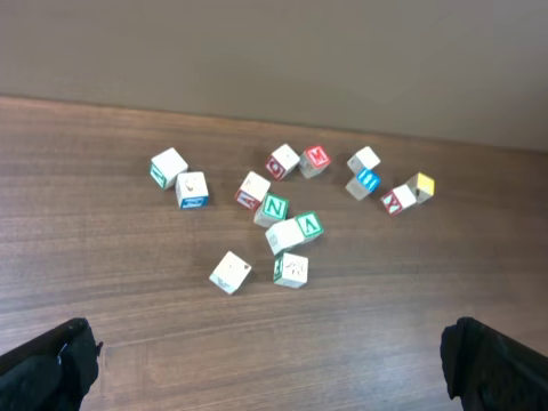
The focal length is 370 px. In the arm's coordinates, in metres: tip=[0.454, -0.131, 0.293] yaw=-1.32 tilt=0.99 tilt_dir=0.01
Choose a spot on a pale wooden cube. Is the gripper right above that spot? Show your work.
Pale wooden cube: at (230, 274)
Where the gripper would land: (160, 383)
Offset right in the picture ≈ 0.053 m
Offset up in the picture ≈ 0.104 m
Picture right, in the arm's axes = (cos(yaw), sin(yaw)) = (cos(-1.32), sin(-1.32)) = (0.248, -0.969)
Picture up, in the arm's axes = (-sin(yaw), cos(yaw)) = (0.969, 0.248)
Move = offset right · picture right + offset up · picture up = 0.053 · (0.248, -0.969) + 0.104 · (0.969, 0.248) = (0.114, -0.026) m
New position = tip + move = (0.454, -0.131) + (0.114, -0.026) = (0.568, -0.157) m
Length of the move = √(0.114² + (-0.026)²) = 0.117 m
Lined up (within 0.02 m)? 0.117 ≥ 0.02, so no
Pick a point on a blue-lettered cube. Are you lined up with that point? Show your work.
Blue-lettered cube: at (191, 188)
Where the gripper would land: (160, 383)
Offset right in the picture ≈ 0.002 m
Offset up in the picture ≈ 0.196 m
Picture right, in the arm's axes = (cos(yaw), sin(yaw)) = (cos(-1.32), sin(-1.32)) = (0.248, -0.969)
Picture up, in the arm's axes = (-sin(yaw), cos(yaw)) = (0.969, 0.248)
Move = offset right · picture right + offset up · picture up = 0.002 · (0.248, -0.969) + 0.196 · (0.969, 0.248) = (0.190, 0.047) m
New position = tip + move = (0.454, -0.131) + (0.190, 0.047) = (0.644, -0.084) m
Length of the move = √(0.190² + 0.047²) = 0.196 m
Lined up (within 0.02 m)? 0.196 ≥ 0.02, so no
